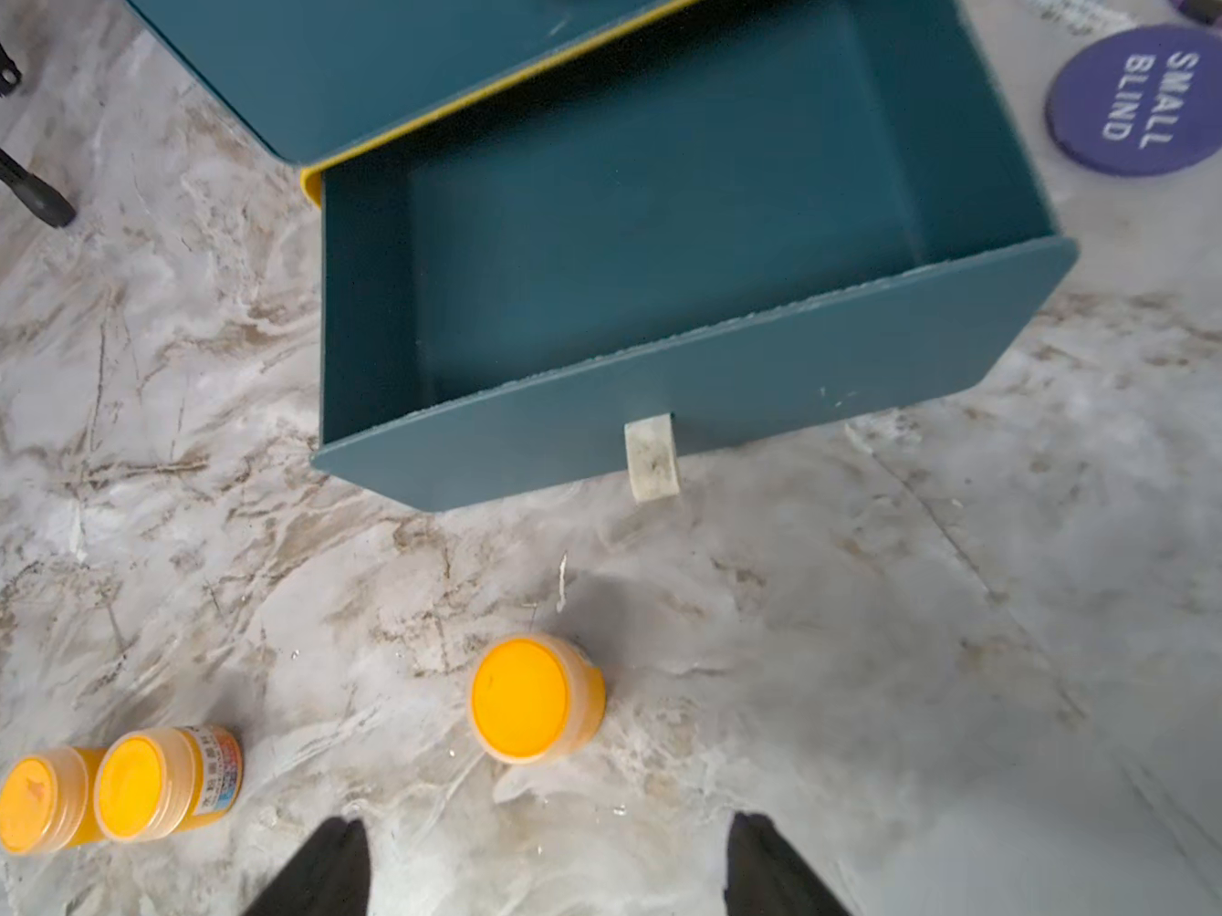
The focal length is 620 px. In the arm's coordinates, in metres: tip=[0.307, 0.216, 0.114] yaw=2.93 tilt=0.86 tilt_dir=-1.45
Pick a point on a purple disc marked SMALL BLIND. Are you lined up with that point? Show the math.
Purple disc marked SMALL BLIND: at (1147, 100)
Going straight down, the gripper lands at: (668, 787)
Error right in the image ≈ 0.155 m
Error up in the image ≈ 0.182 m
Image right, in the arm's axes = (cos(yaw), sin(yaw)) = (cos(2.93), sin(2.93)) = (-0.978, 0.210)
Image up, in the arm's axes = (-sin(yaw), cos(yaw)) = (-0.210, -0.978)
Move = error right · image right + error up · image up = 0.155 · (-0.978, 0.210) + 0.182 · (-0.210, -0.978) = (-0.190, -0.145) m
Target = tip + move = (0.307, 0.216) + (-0.190, -0.145) = (0.117, 0.071) m
Length of the move = √((-0.190)² + (-0.145)²) = 0.239 m
Lined up (within 0.02 m)? 0.239 ≥ 0.02, so no
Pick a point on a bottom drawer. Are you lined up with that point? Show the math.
Bottom drawer: at (678, 388)
Going straight down, the gripper lands at: (668, 787)
Error right in the image ≈ 0.018 m
Error up in the image ≈ 0.094 m
Image right, in the arm's axes = (cos(yaw), sin(yaw)) = (cos(2.93), sin(2.93)) = (-0.978, 0.210)
Image up, in the arm's axes = (-sin(yaw), cos(yaw)) = (-0.210, -0.978)
Move = error right · image right + error up · image up = 0.018 · (-0.978, 0.210) + 0.094 · (-0.210, -0.978) = (-0.037, -0.088) m
Target = tip + move = (0.307, 0.216) + (-0.037, -0.088) = (0.270, 0.128) m
Length of the move = √((-0.037)² + (-0.088)²) = 0.095 m
Lined up (within 0.02 m)? 0.095 ≥ 0.02, so no
